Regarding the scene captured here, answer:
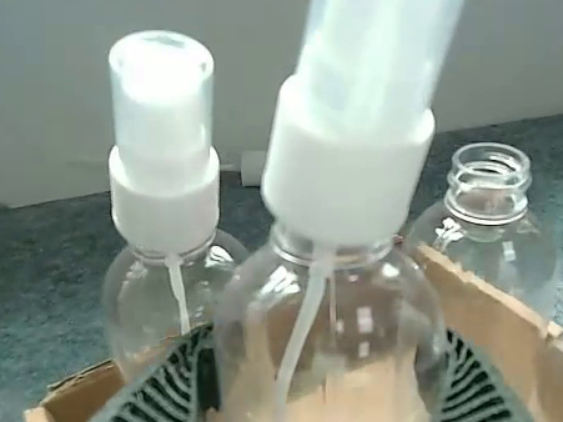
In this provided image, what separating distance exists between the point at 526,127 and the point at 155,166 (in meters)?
0.370

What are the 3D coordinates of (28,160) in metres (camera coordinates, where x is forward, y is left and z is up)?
(0.348, 0.150, 0.030)

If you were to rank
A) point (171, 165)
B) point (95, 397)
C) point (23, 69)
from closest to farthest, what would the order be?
point (171, 165)
point (95, 397)
point (23, 69)

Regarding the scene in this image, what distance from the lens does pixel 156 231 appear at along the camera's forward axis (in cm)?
12.1

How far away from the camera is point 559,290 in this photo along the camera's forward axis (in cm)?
25.7

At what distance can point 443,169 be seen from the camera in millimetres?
366

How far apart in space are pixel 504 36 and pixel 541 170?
0.336ft

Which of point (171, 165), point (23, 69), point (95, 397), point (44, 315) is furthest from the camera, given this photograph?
point (23, 69)

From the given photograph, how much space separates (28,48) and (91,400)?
216 mm

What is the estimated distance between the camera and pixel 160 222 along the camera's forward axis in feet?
0.392

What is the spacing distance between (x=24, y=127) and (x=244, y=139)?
0.424 feet

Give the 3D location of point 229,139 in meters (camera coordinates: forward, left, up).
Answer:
(0.375, 0.034, 0.047)

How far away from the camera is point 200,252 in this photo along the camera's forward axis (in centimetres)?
13.0

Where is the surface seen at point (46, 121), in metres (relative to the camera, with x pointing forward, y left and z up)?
(0.339, 0.136, 0.052)

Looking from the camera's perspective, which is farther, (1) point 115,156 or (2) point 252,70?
(2) point 252,70

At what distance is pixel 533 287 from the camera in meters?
0.140

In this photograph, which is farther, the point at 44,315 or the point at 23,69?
the point at 23,69

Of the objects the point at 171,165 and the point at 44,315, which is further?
the point at 44,315

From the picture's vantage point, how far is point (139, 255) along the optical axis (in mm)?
128

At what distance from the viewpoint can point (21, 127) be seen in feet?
1.107

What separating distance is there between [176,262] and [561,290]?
20.3cm

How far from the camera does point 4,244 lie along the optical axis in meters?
0.320

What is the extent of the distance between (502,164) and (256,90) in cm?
24.8
